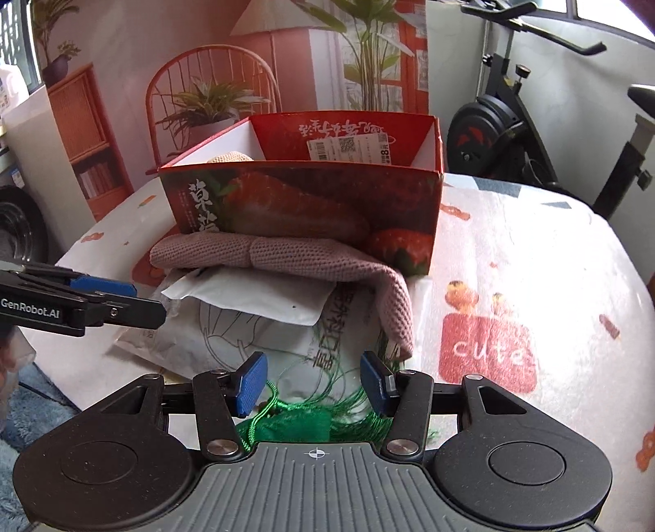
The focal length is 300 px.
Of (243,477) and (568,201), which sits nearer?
(243,477)

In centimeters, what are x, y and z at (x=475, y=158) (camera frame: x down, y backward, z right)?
(-50.6, -102.0, 64.7)

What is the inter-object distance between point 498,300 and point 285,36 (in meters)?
0.88

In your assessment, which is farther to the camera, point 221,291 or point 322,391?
point 221,291

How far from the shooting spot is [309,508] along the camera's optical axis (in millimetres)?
41

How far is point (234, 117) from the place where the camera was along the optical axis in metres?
0.82

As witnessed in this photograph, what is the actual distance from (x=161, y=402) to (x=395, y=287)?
0.600ft

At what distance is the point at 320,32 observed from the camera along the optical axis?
0.67m

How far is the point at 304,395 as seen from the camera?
0.738 ft

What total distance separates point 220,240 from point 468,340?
0.26 metres

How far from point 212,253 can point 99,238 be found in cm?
37.4

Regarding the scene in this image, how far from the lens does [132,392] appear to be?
0.07 metres

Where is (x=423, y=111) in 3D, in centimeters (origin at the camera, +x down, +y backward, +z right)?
(-59.7, -87.5, 37.8)

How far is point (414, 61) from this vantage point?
2.463 ft

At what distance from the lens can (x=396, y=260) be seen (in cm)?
28.6

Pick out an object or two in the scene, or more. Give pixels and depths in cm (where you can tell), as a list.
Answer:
- table cover (532, 266): 30.7 cm
- printed white bag (254, 339): 25.4 cm
- blue rug (24, 413)
- potted plant (208, 107): 77.4 cm

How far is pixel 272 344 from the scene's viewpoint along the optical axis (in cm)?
25.0

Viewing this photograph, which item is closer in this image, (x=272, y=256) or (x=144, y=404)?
(x=144, y=404)
